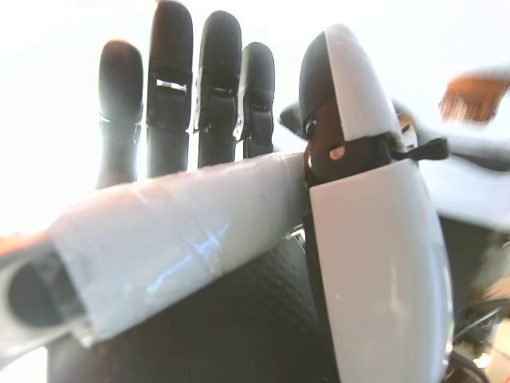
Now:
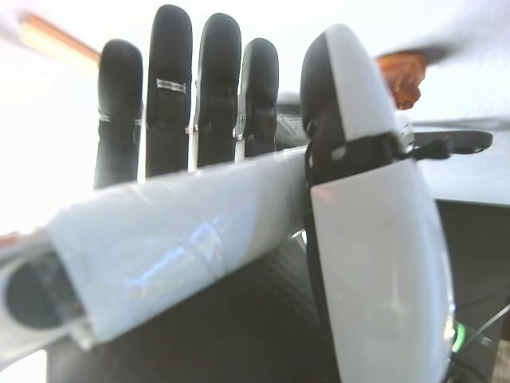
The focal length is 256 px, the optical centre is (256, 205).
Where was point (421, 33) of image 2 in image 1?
out of view
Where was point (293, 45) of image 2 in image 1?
[390, 38]
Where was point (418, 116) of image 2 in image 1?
[464, 132]
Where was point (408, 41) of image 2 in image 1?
[502, 62]
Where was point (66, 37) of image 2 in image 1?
out of view
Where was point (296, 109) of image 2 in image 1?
hidden
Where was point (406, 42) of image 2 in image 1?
[500, 63]
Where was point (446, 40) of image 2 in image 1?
out of view
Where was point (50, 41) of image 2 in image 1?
out of view
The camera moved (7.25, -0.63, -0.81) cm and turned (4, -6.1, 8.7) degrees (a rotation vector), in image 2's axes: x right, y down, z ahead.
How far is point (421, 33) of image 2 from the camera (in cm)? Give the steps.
Same point in image 1: out of view, so can't triangulate
Depth ≈ 15.5 cm
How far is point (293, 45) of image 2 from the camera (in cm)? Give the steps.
Same point in image 1: (390, 38)
Lens distortion: too large to triangulate
Depth ≈ 18.9 cm
